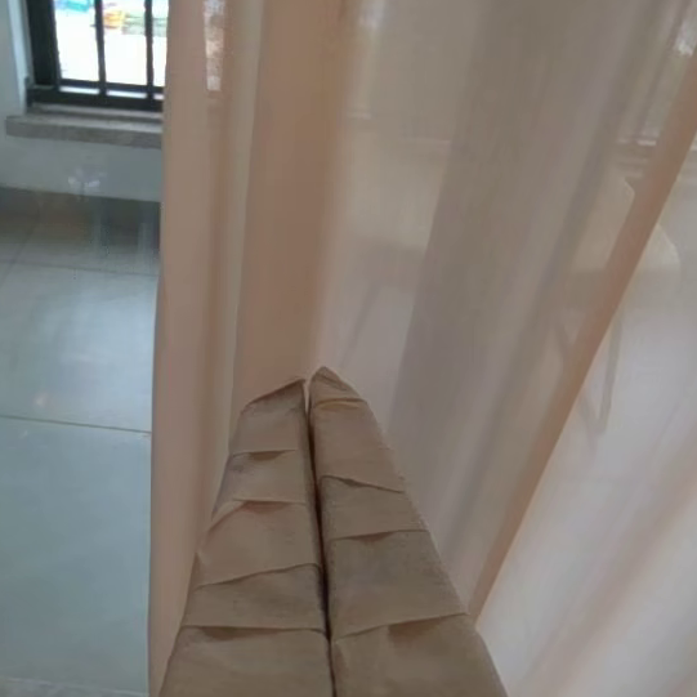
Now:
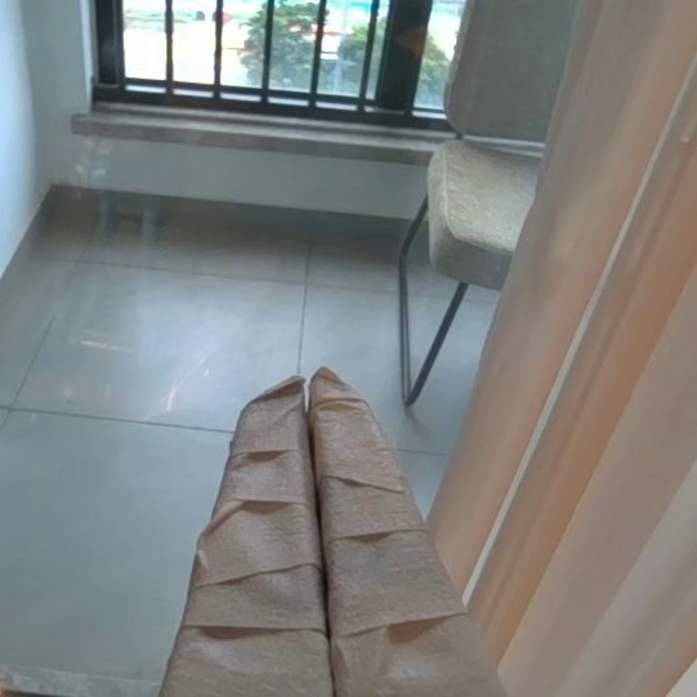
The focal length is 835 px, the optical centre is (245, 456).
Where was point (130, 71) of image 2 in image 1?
[65, 72]
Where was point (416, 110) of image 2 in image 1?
[348, 111]
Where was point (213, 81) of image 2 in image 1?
[146, 82]
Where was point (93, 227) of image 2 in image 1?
[30, 228]
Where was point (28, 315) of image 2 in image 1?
out of view
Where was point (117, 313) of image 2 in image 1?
[44, 315]
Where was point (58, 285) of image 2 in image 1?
out of view
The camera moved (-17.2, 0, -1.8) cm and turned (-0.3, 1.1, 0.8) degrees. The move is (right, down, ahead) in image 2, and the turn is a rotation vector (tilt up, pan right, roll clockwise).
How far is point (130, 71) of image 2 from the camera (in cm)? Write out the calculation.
Same point in image 1: (65, 72)
Lens distortion: small
Corrected for the turn = (65, 72) rotated by (0.3, -1.1, -0.8) degrees = (42, 68)
Parallax in x = 42 - 130 = -88 px
Pixels from centre = 42 - 245 = -203 px
Depth = (focal length · move right - pixels from centre · move ahead) / parallax = (835 · (-17.2) - (-203) · (-1.8)) / (-88) = (-14362 - 365.4) / (-88) = -14727.4 / (-88) = 167.4 cm
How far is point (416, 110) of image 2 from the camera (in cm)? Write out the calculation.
Same point in image 1: (348, 111)
Lens distortion: small
Corrected for the turn = (348, 111) rotated by (0.3, -1.1, -0.8) degrees = (327, 105)
Parallax in x = 327 - 416 = -89 px
Pixels from centre = 327 - 245 = 82 px
Depth = (focal length · move right - pixels from centre · move ahead) / parallax = (835 · (-17.2) - 82 · (-1.8)) / (-89) = (-14362 - (-147.6)) / (-89) = -14214.4 / (-89) = 159.7 cm
